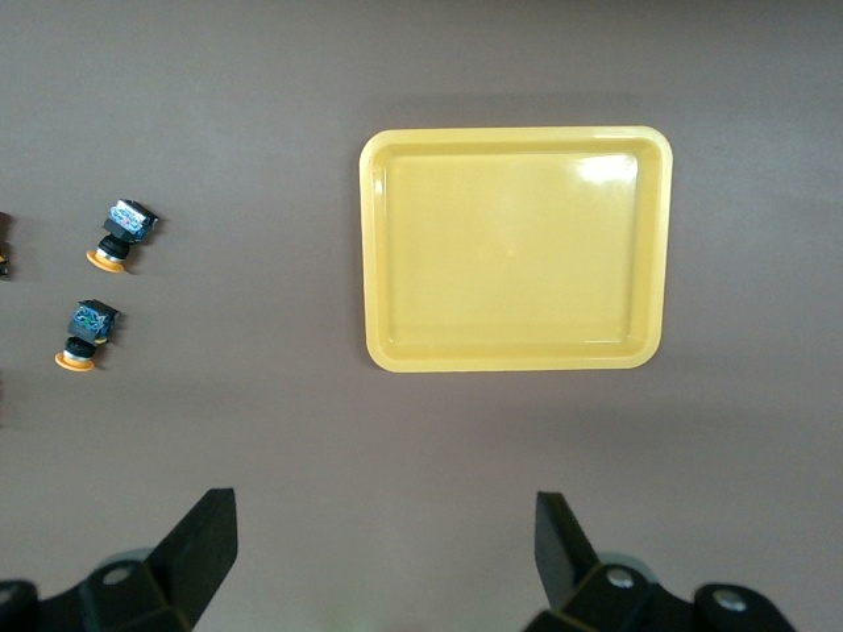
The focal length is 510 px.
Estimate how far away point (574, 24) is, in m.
0.537
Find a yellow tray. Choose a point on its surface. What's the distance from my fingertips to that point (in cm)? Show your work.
Where the fingertips would meet: pixel (391, 503), depth ≈ 16.4 cm
Yellow tray: pixel (514, 249), depth ≈ 58.3 cm
Forward = object depth − fingertip depth = 58.3 − 16.4 = 41.9 cm
Right of the fingertips ≈ 11.3 cm
Down from the fingertips ≈ -13.8 cm
Distance = √(forward² + right² + down²) = √(41.9² + 11.3² + (-13.8)²) = 45.5 cm
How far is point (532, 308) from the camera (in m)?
0.595
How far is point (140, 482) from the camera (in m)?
0.630
